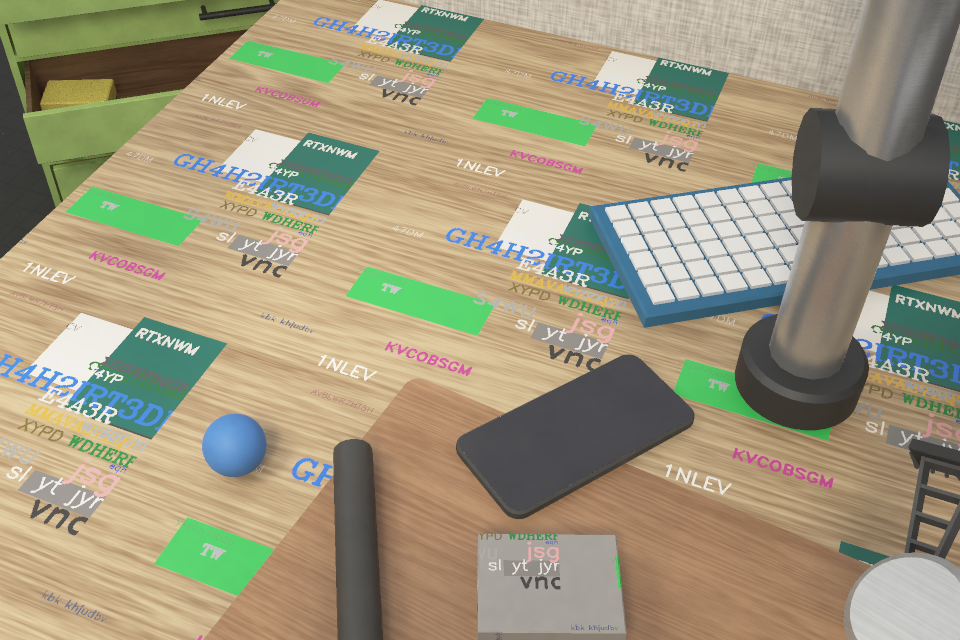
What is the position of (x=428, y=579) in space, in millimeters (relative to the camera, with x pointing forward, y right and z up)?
(650, -30, -153)

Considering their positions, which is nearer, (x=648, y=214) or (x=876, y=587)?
(x=876, y=587)

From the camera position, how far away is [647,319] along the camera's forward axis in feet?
2.605

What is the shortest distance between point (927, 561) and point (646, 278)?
0.401 m

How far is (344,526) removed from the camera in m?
0.647

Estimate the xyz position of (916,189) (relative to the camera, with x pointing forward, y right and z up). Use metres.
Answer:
(0.603, 0.239, 0.071)

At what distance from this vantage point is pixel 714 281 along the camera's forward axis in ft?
2.671

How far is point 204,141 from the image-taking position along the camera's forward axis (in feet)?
3.133

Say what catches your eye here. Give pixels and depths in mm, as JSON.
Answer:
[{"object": "ball", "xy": [234, 445], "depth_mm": 674}, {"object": "phone", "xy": [573, 435], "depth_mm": 718}]

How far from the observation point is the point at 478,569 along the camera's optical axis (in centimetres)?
62.3

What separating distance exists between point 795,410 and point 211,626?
388 millimetres

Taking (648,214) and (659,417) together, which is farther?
(648,214)

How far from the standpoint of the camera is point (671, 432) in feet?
2.373

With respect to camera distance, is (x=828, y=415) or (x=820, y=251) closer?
(x=820, y=251)

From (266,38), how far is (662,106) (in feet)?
1.279

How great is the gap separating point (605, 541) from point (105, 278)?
43.3 centimetres

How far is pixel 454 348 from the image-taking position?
78.4 cm

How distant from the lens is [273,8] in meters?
1.118
